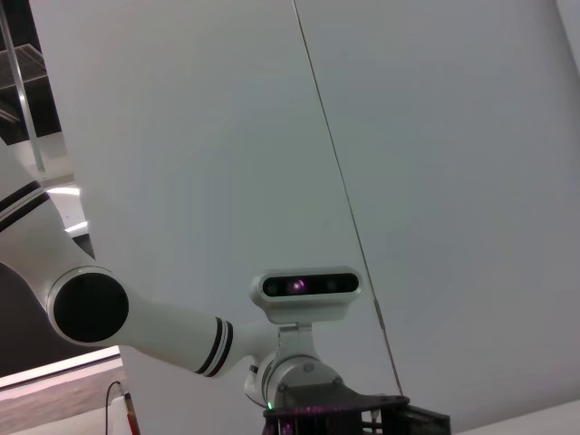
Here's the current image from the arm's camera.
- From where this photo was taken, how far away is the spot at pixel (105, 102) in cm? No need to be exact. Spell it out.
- Eighty-three centimetres.
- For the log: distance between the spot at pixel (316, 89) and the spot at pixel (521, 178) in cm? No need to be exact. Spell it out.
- Thirty-three centimetres.
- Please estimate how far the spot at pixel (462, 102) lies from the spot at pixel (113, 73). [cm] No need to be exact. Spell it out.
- Fifty-two centimetres.
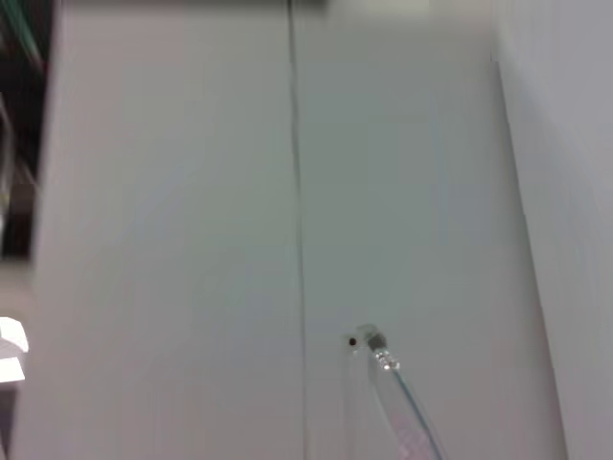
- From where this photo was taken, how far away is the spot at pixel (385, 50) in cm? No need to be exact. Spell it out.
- Eighty-three centimetres.
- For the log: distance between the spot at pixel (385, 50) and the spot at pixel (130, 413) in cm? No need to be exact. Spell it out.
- Fifty-eight centimetres.
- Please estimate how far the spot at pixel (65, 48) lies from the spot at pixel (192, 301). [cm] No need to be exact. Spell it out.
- Thirty-eight centimetres.
